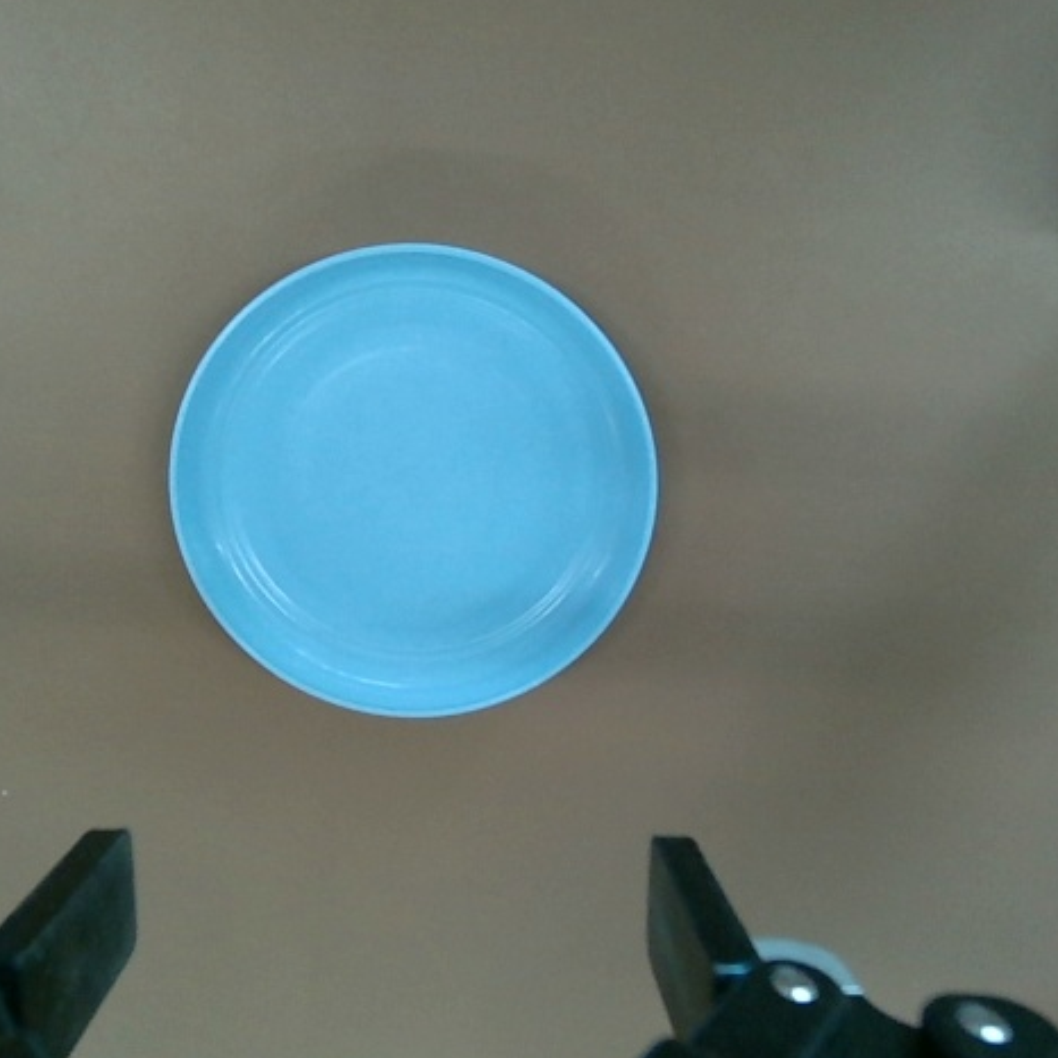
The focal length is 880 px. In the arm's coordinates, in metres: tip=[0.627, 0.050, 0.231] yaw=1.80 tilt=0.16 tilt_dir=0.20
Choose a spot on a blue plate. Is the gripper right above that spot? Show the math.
Blue plate: at (414, 482)
Going straight down, the gripper lands at: (428, 534)
Gap right in the image ≈ -0.005 m
Gap up in the image ≈ 0.023 m
Image right, in the arm's axes = (cos(yaw), sin(yaw)) = (cos(1.80), sin(1.80)) = (-0.227, 0.974)
Image up, in the arm's axes = (-sin(yaw), cos(yaw)) = (-0.974, -0.227)
Move = gap right · image right + gap up · image up = -0.005 · (-0.227, 0.974) + 0.023 · (-0.974, -0.227) = (-0.021, -0.010) m
New position = tip + move = (0.627, 0.050) + (-0.021, -0.010) = (0.606, 0.040) m
Length of the move = √((-0.021)² + (-0.010)²) = 0.023 m
Lined up (within 0.02 m)? 0.023 ≥ 0.02, so no
